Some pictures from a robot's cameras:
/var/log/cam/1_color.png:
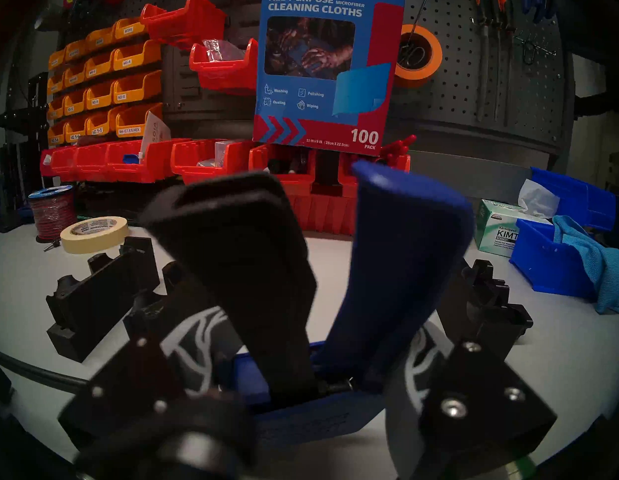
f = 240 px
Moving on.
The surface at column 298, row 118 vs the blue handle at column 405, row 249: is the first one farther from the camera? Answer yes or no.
Yes
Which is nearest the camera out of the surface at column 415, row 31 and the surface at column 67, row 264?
The surface at column 67, row 264
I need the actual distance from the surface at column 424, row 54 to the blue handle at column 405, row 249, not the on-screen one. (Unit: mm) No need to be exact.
514 mm
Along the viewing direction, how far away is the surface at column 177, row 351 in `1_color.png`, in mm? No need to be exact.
69 mm
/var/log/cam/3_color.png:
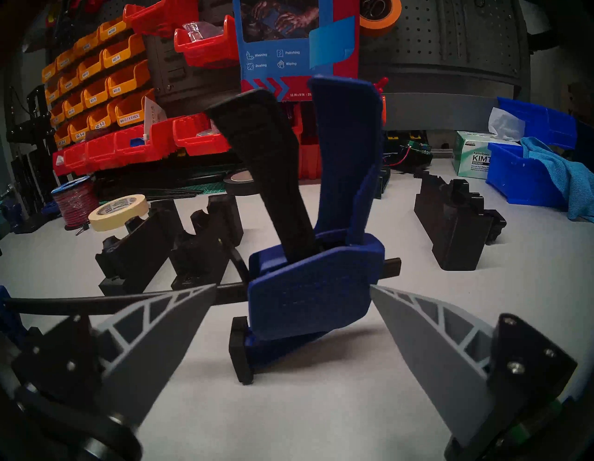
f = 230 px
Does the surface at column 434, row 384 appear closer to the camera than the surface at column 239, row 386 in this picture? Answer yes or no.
Yes
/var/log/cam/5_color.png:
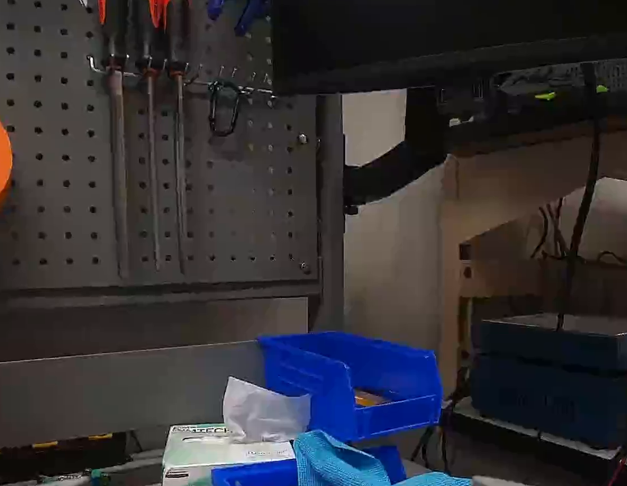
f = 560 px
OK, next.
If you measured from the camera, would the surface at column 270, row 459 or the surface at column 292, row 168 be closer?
The surface at column 270, row 459
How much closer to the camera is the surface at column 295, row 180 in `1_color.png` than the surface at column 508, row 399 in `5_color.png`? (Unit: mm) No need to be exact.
389 mm
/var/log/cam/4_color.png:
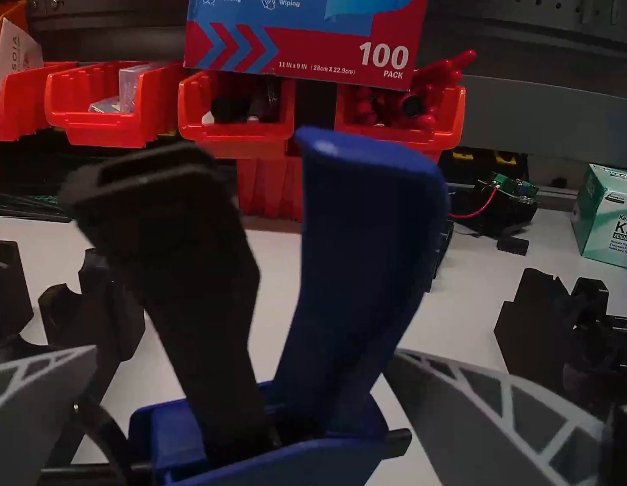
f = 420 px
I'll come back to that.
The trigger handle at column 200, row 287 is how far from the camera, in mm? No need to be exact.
74 mm
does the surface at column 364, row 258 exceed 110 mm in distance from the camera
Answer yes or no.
No
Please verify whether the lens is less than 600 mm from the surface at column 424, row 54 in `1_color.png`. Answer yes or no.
Yes
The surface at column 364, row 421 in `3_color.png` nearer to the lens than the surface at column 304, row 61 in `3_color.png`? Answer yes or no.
Yes
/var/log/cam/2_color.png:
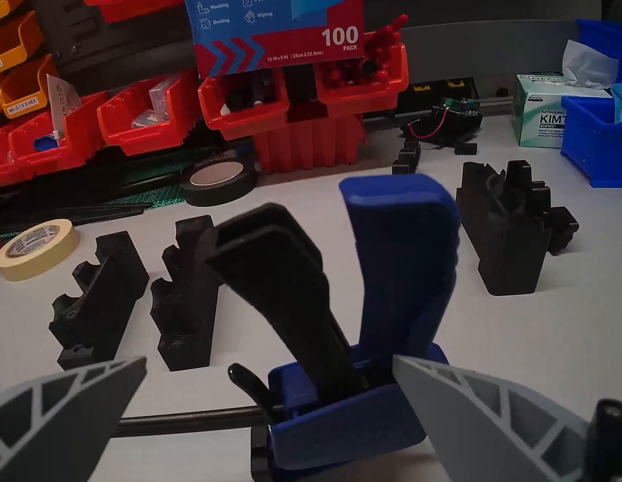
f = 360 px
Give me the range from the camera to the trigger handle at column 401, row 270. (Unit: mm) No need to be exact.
104 mm
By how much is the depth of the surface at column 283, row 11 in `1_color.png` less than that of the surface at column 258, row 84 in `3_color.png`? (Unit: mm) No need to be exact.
73 mm
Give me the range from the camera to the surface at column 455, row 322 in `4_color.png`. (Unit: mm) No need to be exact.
312 mm
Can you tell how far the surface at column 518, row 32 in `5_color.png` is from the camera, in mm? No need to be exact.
383 mm
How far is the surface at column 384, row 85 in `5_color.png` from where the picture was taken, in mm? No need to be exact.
453 mm
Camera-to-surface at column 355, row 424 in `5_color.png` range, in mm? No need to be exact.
454 mm
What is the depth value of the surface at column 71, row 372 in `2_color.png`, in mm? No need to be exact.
74 mm
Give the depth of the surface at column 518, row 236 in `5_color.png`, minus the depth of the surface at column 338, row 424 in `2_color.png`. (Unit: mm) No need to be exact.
887 mm
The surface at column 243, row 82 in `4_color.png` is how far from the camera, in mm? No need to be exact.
391 mm
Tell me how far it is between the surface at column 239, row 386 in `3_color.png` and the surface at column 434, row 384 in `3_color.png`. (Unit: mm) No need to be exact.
121 mm
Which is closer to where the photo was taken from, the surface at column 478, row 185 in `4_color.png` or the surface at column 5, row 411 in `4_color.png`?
The surface at column 5, row 411 in `4_color.png`
